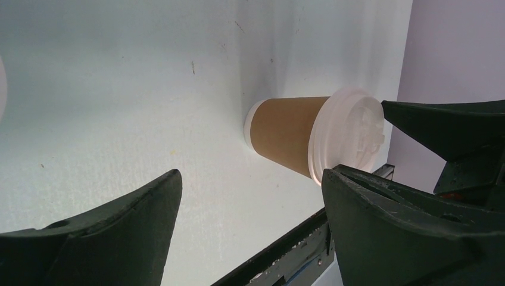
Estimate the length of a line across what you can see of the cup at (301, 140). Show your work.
Physical size ≈ 13.1 cm
Opposite edges: (251, 148), (383, 129)
Apparent size = √((383 - 251)² + (148 - 129)²) = 133 px
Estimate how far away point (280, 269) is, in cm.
39.5
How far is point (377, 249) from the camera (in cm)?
8.2
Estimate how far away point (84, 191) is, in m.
0.177
